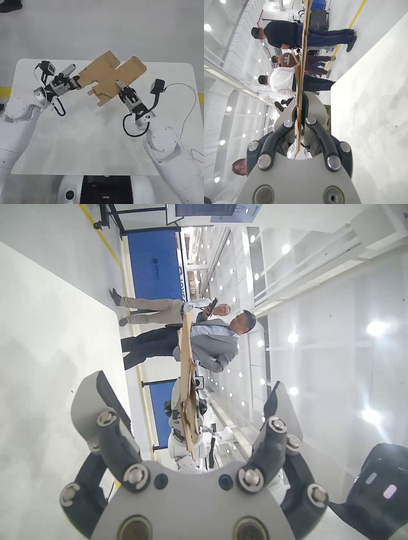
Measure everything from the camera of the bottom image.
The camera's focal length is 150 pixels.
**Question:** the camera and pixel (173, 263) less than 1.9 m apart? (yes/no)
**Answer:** No.

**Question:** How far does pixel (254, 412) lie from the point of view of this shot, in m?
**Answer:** Approx. 6.37 m.

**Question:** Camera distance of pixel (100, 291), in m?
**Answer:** Approx. 1.79 m.

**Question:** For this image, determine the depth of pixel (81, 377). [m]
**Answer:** Approx. 0.38 m.

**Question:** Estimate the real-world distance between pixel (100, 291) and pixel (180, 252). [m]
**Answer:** Approx. 1.97 m.

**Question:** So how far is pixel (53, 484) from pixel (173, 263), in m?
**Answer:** Approx. 3.54 m.

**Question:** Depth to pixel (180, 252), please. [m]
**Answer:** Approx. 2.88 m.

